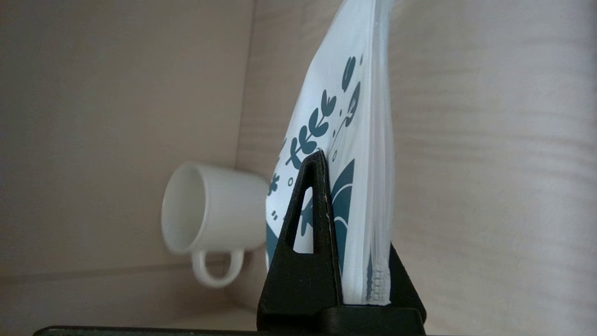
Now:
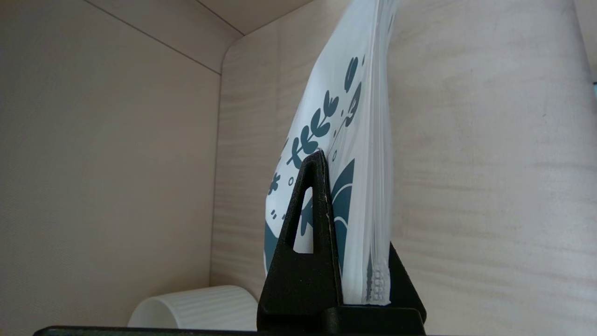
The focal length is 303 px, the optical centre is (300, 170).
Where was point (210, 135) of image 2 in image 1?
[242, 51]
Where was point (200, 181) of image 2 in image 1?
[231, 90]
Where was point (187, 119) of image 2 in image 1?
[223, 33]
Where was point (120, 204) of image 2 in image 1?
[163, 93]
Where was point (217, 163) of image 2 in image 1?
[247, 77]
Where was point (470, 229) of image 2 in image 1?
[459, 107]
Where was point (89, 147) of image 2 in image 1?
[141, 41]
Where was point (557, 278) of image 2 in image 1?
[527, 140]
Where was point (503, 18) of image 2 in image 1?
out of view
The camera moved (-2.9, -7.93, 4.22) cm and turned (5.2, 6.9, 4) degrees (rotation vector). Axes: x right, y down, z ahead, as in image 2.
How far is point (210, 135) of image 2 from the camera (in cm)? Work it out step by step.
Match in image 1: (242, 51)
Lens distortion: small
With the camera's turn undone = (242, 51) rotated by (-5.2, -6.9, -4) degrees = (198, 84)
Shift in y = 84 - 135 = -51 px
Pixels from centre = 84 - 170 = -86 px
Depth = (focal length * move down - pixels from centre * move ahead) / shift = (303 * (-7.93) - (-86) * 4.22) / (-51) = (-2402.79 - (-362.92)) / (-51) = -2039.87 / (-51) = 40.0 cm
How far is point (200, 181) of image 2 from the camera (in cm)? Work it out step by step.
Match in image 1: (231, 90)
Lens distortion: small
With the camera's turn undone = (231, 90) rotated by (-5.2, -6.9, -4) degrees = (188, 123)
Shift in y = 123 - 181 = -58 px
Pixels from centre = 123 - 170 = -47 px
Depth = (focal length * move down - pixels from centre * move ahead) / shift = (303 * (-7.93) - (-47) * 4.22) / (-58) = (-2402.79 - (-198.34)) / (-58) = -2204.45 / (-58) = 38.0 cm
